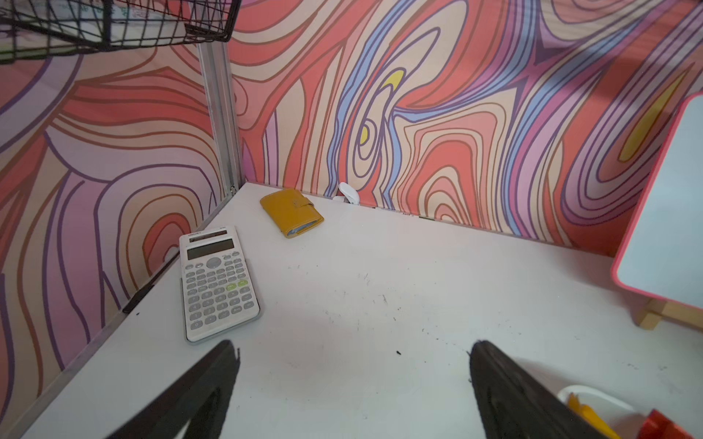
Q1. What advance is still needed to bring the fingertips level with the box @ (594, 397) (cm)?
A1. approx. 11.0 cm

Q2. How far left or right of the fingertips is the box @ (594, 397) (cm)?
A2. 29.4 cm to the right

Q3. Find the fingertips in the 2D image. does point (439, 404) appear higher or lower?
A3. lower

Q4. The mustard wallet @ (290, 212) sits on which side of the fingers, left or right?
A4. left

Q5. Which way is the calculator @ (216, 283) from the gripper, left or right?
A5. left

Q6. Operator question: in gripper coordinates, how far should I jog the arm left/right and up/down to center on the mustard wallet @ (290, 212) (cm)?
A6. 11.4 cm to the left, 11.2 cm down

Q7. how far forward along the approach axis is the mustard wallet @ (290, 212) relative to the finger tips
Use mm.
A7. approx. 347 mm

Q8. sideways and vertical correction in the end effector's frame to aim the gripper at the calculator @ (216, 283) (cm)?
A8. 18.1 cm to the left, 13.5 cm down

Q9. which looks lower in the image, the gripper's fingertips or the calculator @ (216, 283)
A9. the gripper's fingertips

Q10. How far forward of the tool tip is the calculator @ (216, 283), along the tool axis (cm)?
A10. approx. 19.2 cm

